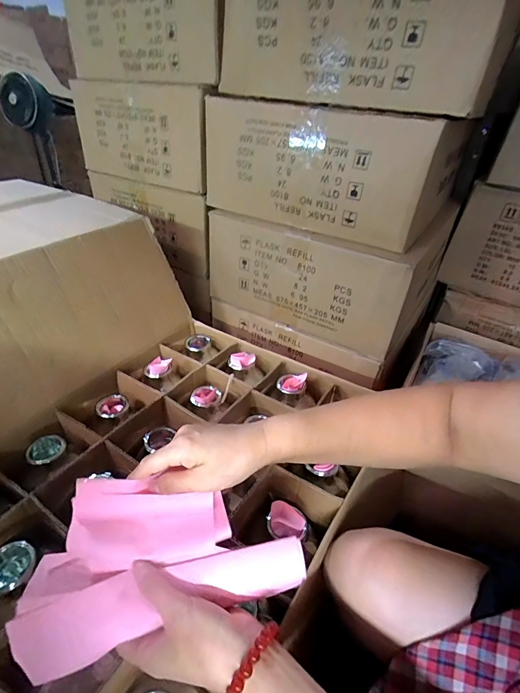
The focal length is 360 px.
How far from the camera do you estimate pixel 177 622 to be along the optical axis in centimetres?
29.0

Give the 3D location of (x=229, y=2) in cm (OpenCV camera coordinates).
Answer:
(-5.1, -58.3, 61.8)

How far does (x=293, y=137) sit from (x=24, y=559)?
0.743 meters

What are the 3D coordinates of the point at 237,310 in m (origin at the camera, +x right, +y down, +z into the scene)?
(-0.056, -0.089, 0.904)

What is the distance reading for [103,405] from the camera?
2.011ft

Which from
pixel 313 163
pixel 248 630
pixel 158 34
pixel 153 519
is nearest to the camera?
pixel 248 630

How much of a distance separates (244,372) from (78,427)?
29.3 centimetres

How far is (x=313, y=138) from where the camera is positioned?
25.60 inches

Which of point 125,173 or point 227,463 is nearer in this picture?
point 227,463

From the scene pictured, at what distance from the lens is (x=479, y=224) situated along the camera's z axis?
968 mm

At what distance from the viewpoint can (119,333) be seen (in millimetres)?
688

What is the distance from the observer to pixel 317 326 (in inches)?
31.22

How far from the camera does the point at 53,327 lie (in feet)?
1.968

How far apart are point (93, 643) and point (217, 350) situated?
55.4 cm

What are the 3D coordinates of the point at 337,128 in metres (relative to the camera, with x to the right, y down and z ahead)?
(0.134, -0.378, 0.632)

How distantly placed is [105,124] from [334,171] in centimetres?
65.6

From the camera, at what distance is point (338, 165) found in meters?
0.641

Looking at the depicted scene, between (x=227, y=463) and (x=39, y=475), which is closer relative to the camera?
(x=227, y=463)

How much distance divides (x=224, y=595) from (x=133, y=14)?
3.462 feet

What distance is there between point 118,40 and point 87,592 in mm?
1037

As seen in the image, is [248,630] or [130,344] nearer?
[248,630]

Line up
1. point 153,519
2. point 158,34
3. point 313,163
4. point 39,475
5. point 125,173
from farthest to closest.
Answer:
point 125,173, point 158,34, point 313,163, point 39,475, point 153,519

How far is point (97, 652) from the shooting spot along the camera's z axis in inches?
11.93
